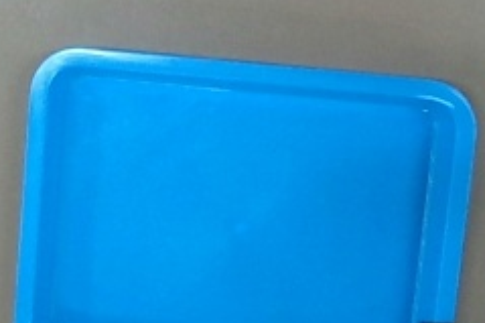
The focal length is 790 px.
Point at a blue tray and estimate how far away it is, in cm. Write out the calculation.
Pixel: (242, 232)
Opposite edges: (23, 212), (459, 256)
Span in the image = sqrt((459 - 23)^2 + (256 - 212)^2) = 438 px
Actual span ≈ 33.3 cm
Distance = focal length * actual span / span in the image = 790 * 33.3 / 438 = 60.1 cm
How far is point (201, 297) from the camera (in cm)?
62.5
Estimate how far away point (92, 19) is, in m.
0.615
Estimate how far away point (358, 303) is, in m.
0.620
